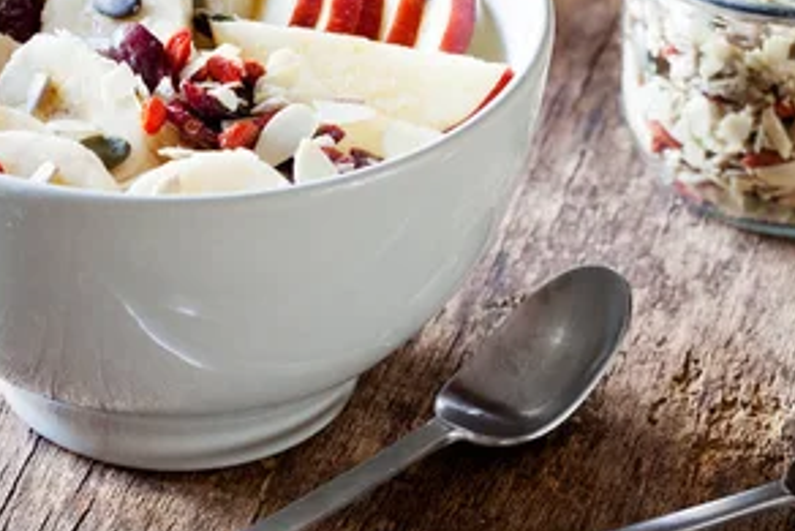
Relative to the camera, the white ceramic bowl at x=200, y=265 sits at a depth of 0.53 meters.
Relative to the camera, the banana slice at x=39, y=159 sits at a depth of 0.56 meters.
Relative to the camera, the red apple slice at x=368, y=72 sits at a depth of 0.59 meters.
Relative to the camera, the spoon bowl at x=540, y=360 sits at a depth of 0.60 meters.
